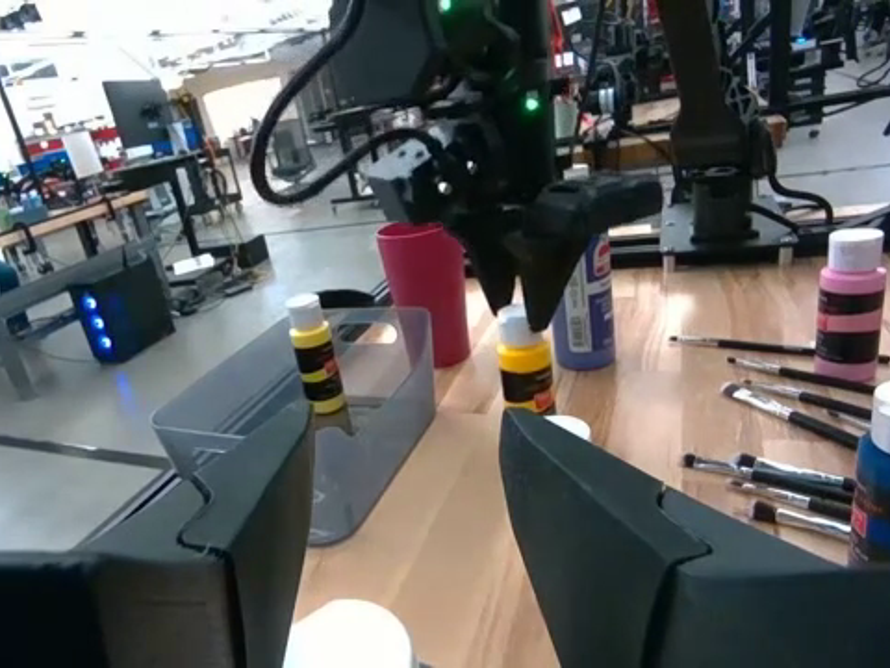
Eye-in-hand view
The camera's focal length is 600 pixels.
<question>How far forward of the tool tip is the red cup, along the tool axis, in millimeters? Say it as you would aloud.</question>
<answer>four hundred eleven millimetres</answer>
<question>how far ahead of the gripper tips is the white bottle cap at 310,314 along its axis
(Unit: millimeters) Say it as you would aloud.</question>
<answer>two hundred forty-five millimetres</answer>
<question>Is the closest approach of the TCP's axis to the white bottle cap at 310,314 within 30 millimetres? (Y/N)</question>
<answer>N</answer>
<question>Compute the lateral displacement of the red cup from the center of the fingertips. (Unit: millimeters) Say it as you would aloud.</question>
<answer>right thirty-nine millimetres</answer>
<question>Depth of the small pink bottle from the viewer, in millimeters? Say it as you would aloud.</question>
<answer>three hundred seventy-five millimetres</answer>
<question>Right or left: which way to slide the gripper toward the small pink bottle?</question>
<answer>right</answer>
